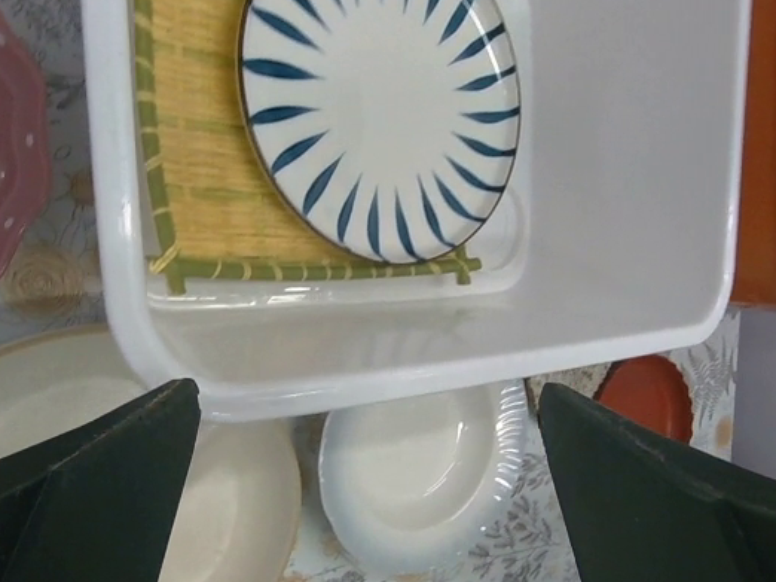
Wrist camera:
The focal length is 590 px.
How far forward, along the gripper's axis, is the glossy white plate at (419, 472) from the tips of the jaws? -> 11.7 centimetres
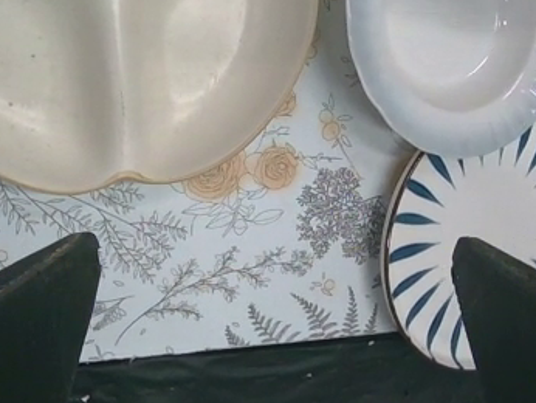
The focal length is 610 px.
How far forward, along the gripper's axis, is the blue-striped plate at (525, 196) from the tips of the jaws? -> 20.2 centimetres
